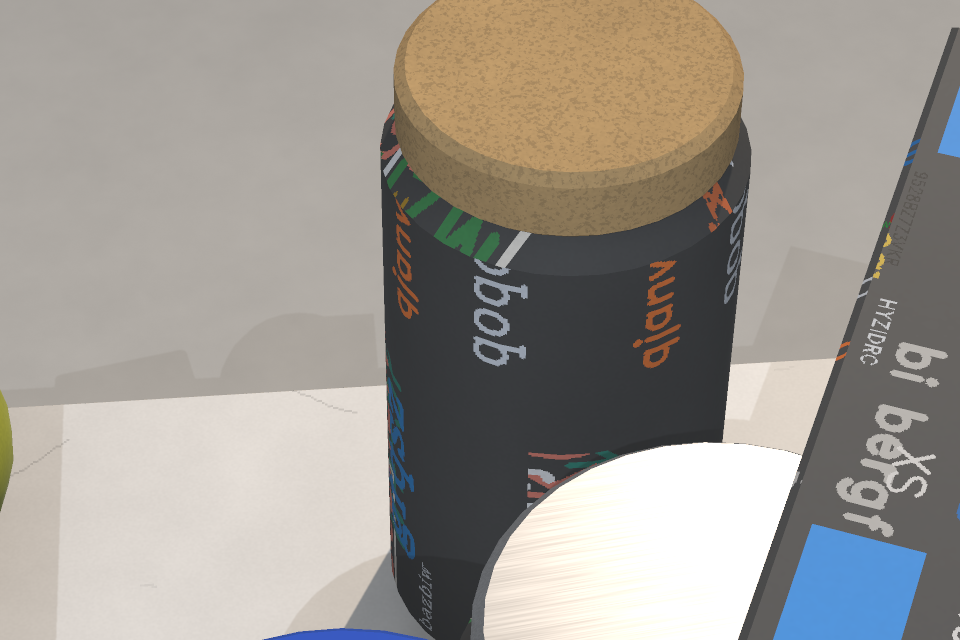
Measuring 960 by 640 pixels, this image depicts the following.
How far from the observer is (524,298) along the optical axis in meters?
0.47

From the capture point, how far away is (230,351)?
178.0 centimetres

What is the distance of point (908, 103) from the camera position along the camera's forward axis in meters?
1.97

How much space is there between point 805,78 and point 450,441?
1.51m

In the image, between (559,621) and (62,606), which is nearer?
(559,621)

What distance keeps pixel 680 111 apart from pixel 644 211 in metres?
0.02

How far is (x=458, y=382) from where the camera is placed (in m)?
0.50

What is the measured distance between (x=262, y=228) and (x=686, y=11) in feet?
4.56

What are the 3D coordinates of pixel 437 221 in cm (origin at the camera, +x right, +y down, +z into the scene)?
(-0.8, -1.7, 47.5)

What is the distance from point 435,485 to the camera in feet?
1.71

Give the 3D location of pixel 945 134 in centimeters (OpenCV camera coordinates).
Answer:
(4.4, -1.8, 25.5)

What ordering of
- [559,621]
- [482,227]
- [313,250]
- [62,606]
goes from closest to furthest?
1. [559,621]
2. [482,227]
3. [62,606]
4. [313,250]

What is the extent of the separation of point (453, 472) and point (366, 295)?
4.290ft

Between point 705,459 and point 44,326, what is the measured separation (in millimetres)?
1393

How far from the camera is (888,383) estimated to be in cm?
23.1

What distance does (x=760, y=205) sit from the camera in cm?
188.5

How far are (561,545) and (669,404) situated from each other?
78 mm

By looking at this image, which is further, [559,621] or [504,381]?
[504,381]

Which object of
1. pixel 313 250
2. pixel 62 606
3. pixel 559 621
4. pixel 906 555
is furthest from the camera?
pixel 313 250

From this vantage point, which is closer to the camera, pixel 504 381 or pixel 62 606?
pixel 504 381

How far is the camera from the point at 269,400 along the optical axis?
0.61 m

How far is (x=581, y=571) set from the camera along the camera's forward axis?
0.42 m

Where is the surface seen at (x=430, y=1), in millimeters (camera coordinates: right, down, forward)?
(-38, -243, 2046)
